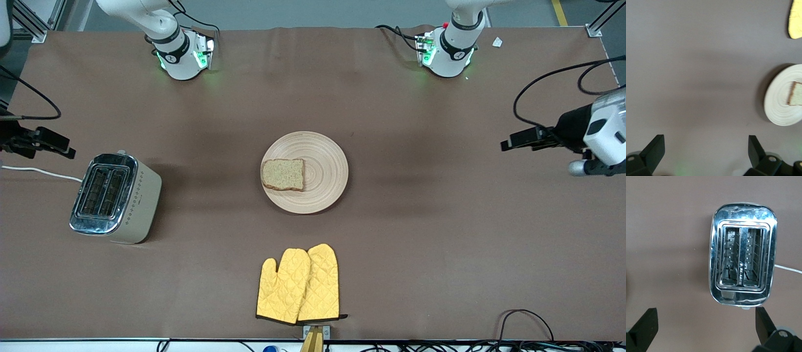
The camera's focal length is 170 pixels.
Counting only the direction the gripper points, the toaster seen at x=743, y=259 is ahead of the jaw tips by 0.231 m.
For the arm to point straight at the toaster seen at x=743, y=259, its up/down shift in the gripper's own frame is 0.011 m up.
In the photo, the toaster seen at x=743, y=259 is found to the right of the gripper.
